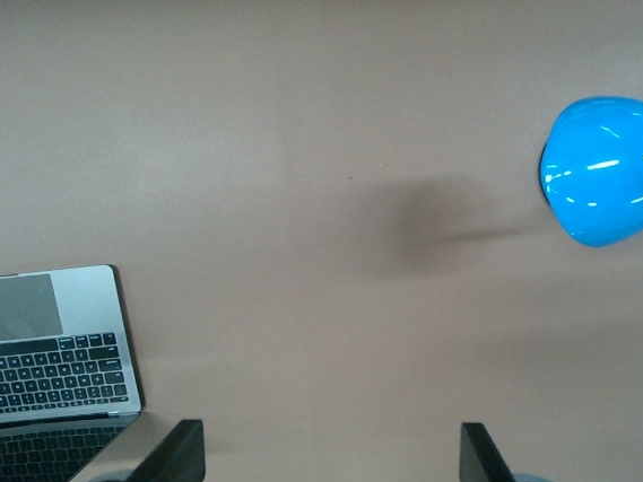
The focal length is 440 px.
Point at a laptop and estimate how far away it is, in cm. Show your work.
Position in the image: (71, 395)
Endpoints: (71, 269), (71, 479)
Span in the image = 479 - 269 = 210 px
Real span ~ 26.3 cm
Distance from the camera = focal length * real span / span in the image = 440 * 26.3 / 210 = 55.1 cm
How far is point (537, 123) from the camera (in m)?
0.55
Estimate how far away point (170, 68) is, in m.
0.54
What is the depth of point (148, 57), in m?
0.54
